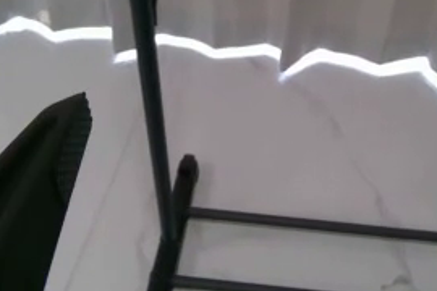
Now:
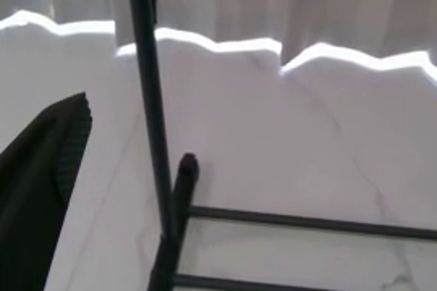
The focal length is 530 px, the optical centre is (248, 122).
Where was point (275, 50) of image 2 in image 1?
[275, 56]
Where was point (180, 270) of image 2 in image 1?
[179, 272]
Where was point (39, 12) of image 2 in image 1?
[35, 18]
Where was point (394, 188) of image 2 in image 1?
[393, 190]
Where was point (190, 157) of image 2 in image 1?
[189, 158]
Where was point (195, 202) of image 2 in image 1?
[194, 204]
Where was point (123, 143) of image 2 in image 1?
[123, 145]
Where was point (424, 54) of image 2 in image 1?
[425, 59]
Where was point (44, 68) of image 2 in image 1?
[43, 71]
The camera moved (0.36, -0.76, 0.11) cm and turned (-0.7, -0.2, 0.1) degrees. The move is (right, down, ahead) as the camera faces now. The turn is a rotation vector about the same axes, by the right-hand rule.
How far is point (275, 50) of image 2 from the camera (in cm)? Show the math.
Same point in image 1: (275, 56)
Lens distortion: small
With the camera's turn undone = (275, 56) rotated by (0.7, 0.2, -0.1) degrees = (277, 49)
Disparity in x = 277 - 275 = 2 px, too small to triangulate
Depth: about 139.4 cm
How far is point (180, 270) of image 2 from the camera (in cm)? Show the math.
Same point in image 1: (179, 272)
Lens distortion: small
With the camera's turn undone = (179, 272) rotated by (0.7, 0.2, -0.1) degrees = (181, 265)
Disparity in y = 265 - 270 = -5 px, too small to triangulate
Depth: about 91.2 cm
